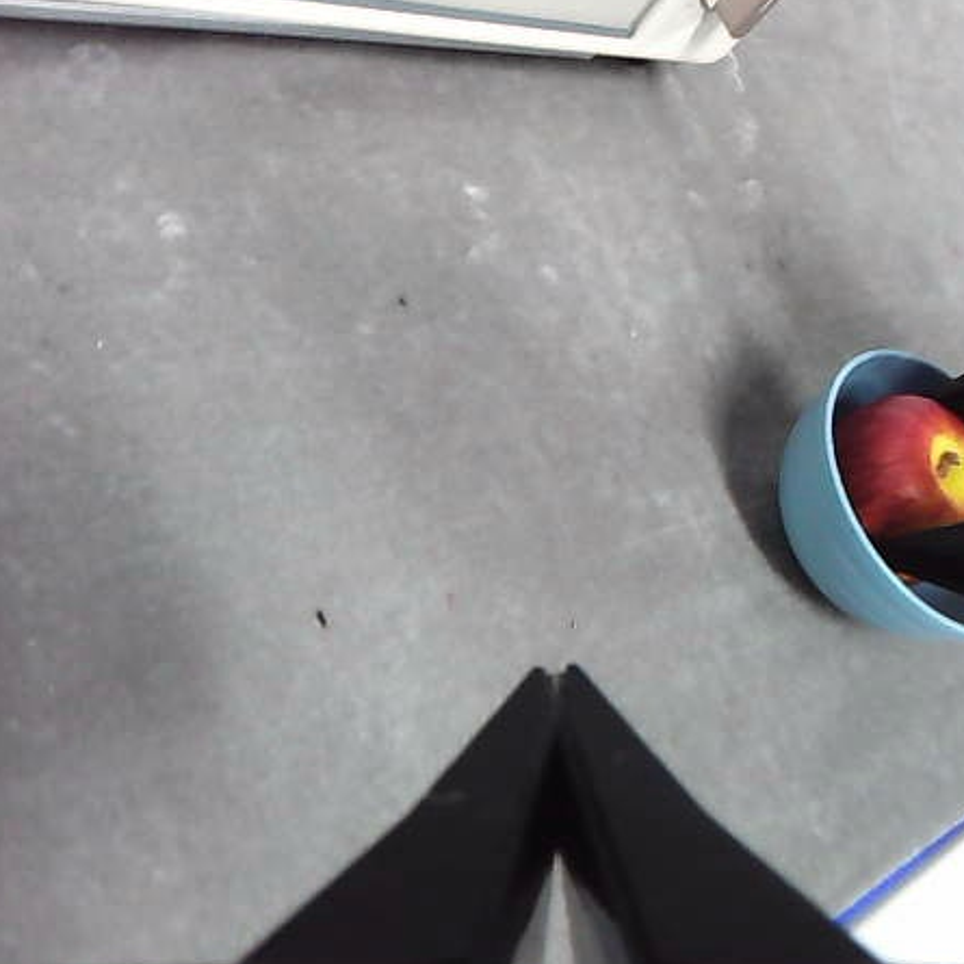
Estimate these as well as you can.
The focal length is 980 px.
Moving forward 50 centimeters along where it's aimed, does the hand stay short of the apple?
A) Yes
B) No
B)

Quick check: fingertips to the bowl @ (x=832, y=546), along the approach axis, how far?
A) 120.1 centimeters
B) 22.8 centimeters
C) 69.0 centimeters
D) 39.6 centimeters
B)

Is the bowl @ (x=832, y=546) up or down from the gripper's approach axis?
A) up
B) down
B)

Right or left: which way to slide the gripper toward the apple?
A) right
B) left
A)

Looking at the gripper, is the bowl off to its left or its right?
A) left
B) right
B)

